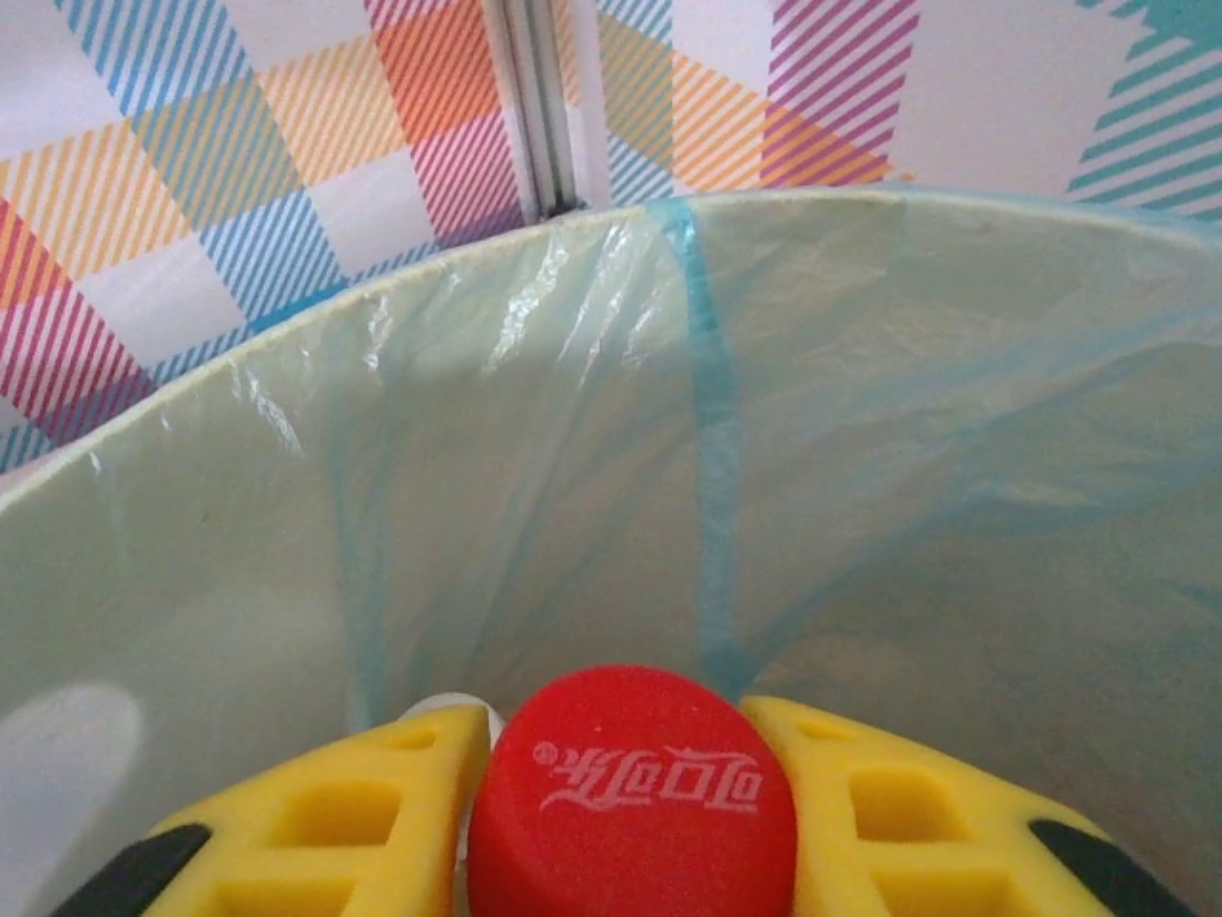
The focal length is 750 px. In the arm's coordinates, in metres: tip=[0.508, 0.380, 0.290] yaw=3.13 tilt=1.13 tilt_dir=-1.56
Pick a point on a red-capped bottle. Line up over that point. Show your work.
Red-capped bottle: at (631, 820)
Spot straight below the gripper: (614, 744)
Error right in the image: about 0.003 m
Error up in the image: about -0.014 m
Image right, in the arm's axes = (cos(yaw), sin(yaw)) = (cos(3.13), sin(3.13)) = (-1.000, 0.012)
Image up, in the arm's axes = (-sin(yaw), cos(yaw)) = (-0.012, -1.000)
Move = error right * image right + error up * image up = 0.003 * (-1.000, 0.012) + (-0.014) * (-0.012, -1.000) = (-0.003, 0.014) m
Goal = tip + move = (0.508, 0.380) + (-0.003, 0.014) = (0.505, 0.394) m
Distance to move = sqrt((-0.003)^2 + 0.014^2) = 0.014 m
Lined up before moving (within 0.02 m)? 0.014 < 0.02, so yes
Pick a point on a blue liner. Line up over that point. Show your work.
Blue liner: at (575, 440)
Spot straight below the gripper: (614, 744)
Error right in the image: about -0.007 m
Error up in the image: about 0.065 m
Image right, in the arm's axes = (cos(yaw), sin(yaw)) = (cos(3.13), sin(3.13)) = (-1.000, 0.012)
Image up, in the arm's axes = (-sin(yaw), cos(yaw)) = (-0.012, -1.000)
Move = error right * image right + error up * image up = -0.007 * (-1.000, 0.012) + 0.065 * (-0.012, -1.000) = (0.006, -0.065) m
Goal = tip + move = (0.508, 0.380) + (0.006, -0.065) = (0.514, 0.315) m
Distance to move = sqrt(0.006^2 + (-0.065)^2) = 0.065 m
Lined up before moving (within 0.02 m)? 0.065 >= 0.02, so no
